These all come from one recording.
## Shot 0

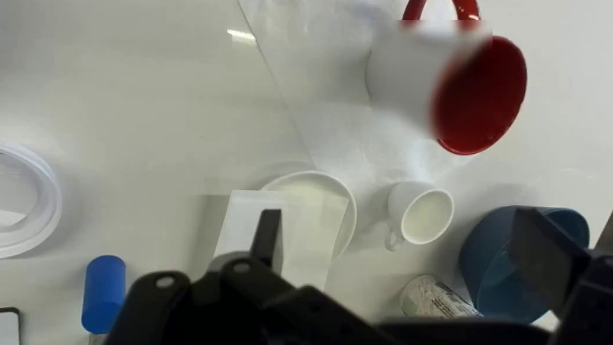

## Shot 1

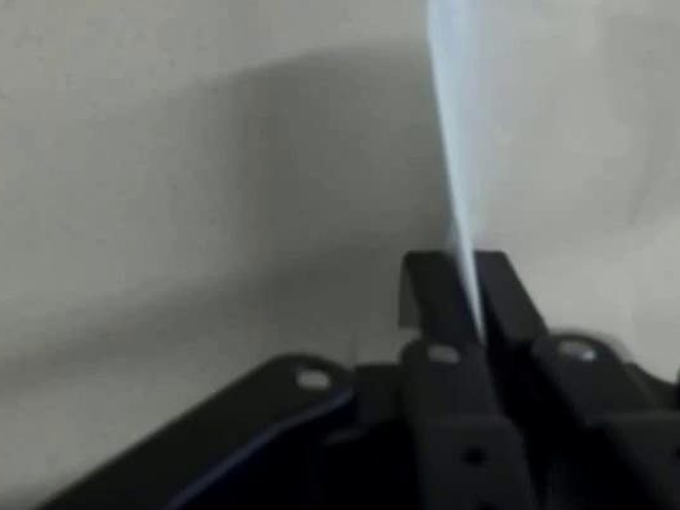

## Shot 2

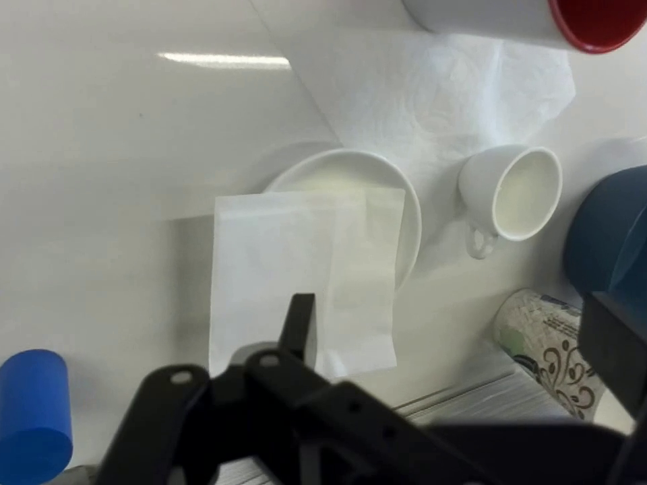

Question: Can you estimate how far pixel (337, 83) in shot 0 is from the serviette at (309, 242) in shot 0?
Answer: 15.4 cm

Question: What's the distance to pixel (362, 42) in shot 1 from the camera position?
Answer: 16.9 cm

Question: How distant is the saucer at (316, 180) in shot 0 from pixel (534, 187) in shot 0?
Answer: 31.2 cm

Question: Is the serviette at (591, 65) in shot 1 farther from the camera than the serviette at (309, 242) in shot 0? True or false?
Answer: false

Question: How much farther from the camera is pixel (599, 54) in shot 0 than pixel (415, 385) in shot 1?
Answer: 36.3 cm

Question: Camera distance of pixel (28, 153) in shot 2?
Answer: 22.1 cm

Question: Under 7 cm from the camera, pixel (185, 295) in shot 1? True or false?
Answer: false

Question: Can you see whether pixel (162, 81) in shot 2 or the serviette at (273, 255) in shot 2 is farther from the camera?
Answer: the serviette at (273, 255) in shot 2

